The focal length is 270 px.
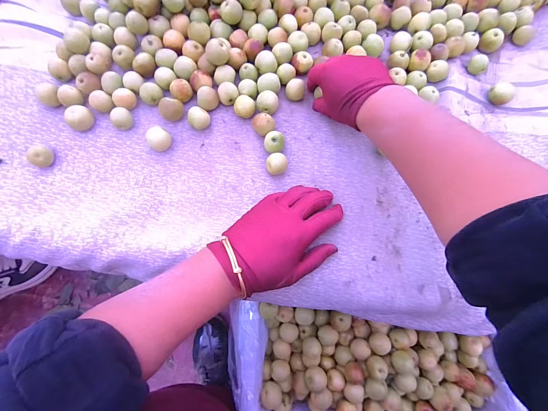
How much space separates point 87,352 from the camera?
0.189 meters

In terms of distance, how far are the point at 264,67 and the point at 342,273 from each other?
0.297 metres

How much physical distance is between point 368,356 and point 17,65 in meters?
0.682

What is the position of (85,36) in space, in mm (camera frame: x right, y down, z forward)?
(-268, -241, 380)

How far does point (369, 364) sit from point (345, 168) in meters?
0.295

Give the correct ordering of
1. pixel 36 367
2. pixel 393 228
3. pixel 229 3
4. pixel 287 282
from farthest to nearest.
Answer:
pixel 229 3 → pixel 393 228 → pixel 287 282 → pixel 36 367

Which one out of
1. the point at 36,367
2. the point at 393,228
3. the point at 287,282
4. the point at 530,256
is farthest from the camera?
the point at 393,228

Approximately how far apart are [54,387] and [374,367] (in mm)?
377

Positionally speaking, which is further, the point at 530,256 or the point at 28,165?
the point at 28,165

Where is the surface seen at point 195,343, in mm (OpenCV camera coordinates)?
(-172, 302, 596)

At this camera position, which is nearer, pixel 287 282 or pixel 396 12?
pixel 287 282

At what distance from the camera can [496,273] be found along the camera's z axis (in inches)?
6.87

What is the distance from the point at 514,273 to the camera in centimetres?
16.4

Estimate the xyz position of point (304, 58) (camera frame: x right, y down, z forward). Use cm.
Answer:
(4.4, -21.1, 37.7)

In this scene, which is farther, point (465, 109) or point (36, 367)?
point (465, 109)

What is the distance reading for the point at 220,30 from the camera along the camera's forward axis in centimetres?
39.7

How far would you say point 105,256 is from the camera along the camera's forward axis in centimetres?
31.7

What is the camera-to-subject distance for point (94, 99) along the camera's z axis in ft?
1.195

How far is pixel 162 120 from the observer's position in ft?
1.255

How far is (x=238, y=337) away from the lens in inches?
16.51

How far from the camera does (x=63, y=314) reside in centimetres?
22.8

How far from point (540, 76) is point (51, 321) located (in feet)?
2.237

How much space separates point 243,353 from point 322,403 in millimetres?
139
